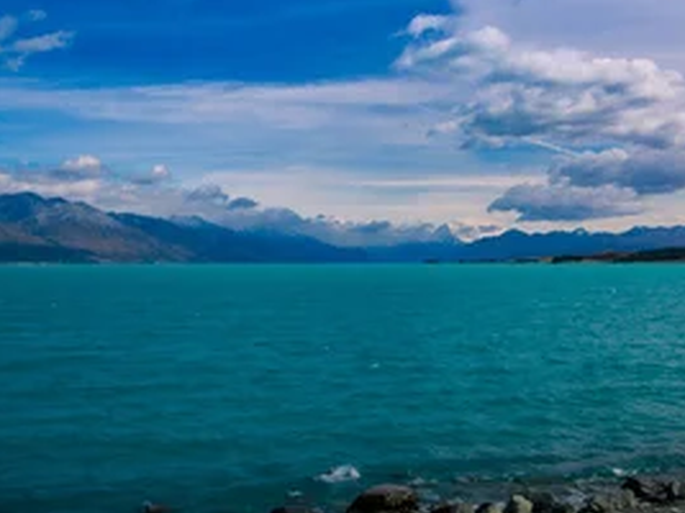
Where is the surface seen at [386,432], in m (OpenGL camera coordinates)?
(1.72, -6.75, -31.79)

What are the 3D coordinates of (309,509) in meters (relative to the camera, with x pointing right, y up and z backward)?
(-0.85, -6.79, -22.50)

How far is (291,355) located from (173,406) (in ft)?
65.2

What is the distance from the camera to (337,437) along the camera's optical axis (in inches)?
1230

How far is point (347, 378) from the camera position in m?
45.2

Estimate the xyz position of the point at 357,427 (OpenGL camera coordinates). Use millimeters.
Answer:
(663, -6745, -32800)

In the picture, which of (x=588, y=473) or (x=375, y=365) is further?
(x=375, y=365)

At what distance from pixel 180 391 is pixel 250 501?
60.9 feet

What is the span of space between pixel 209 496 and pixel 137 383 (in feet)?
70.2

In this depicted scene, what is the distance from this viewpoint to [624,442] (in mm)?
29218

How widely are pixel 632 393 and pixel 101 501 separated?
81.8ft

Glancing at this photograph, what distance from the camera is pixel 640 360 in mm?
49453

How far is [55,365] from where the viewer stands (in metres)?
52.9

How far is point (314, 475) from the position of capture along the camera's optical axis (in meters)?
26.0

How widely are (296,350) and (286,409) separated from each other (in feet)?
77.5

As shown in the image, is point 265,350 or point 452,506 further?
point 265,350

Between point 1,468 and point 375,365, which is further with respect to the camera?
point 375,365

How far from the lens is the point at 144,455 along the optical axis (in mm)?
28948

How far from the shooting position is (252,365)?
168 ft

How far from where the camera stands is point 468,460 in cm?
2751

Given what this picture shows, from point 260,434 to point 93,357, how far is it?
28290 mm

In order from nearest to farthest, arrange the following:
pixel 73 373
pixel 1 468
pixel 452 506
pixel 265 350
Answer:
pixel 452 506 < pixel 1 468 < pixel 73 373 < pixel 265 350

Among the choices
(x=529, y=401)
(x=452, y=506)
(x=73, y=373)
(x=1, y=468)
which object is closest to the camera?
(x=452, y=506)
